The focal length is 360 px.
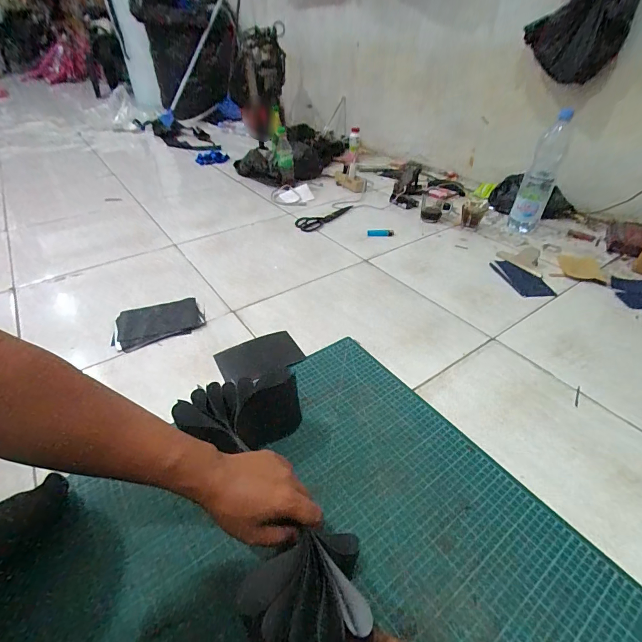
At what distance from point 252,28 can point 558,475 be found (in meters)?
1.96

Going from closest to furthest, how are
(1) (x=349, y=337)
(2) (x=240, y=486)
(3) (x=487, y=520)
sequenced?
(2) (x=240, y=486)
(3) (x=487, y=520)
(1) (x=349, y=337)

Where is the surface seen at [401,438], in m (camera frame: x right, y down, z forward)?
(0.125, 0.183, 0.563)

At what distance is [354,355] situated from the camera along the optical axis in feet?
2.29

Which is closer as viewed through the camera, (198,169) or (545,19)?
(545,19)

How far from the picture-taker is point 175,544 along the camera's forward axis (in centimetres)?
45.1

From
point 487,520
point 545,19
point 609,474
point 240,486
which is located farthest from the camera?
point 545,19

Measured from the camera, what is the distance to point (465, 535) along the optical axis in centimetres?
45.6

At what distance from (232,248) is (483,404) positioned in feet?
2.54

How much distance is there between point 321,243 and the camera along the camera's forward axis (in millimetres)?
1087

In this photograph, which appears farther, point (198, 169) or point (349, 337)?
point (198, 169)

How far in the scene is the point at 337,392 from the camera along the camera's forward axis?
2.097ft

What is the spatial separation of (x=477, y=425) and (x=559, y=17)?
1.19m

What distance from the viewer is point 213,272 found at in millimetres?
947

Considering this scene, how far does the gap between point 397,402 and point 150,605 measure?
0.42m

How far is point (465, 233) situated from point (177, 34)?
5.860 feet

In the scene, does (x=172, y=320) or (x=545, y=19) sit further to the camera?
(x=545, y=19)

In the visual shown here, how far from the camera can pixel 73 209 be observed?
129.6 cm

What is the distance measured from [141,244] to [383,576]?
105.7 cm

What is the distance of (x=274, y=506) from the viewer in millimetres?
355

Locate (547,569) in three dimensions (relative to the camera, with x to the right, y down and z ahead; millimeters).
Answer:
(270, 296, 428)

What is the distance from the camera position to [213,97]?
6.668ft

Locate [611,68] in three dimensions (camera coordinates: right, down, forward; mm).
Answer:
(837, -727, 1035)
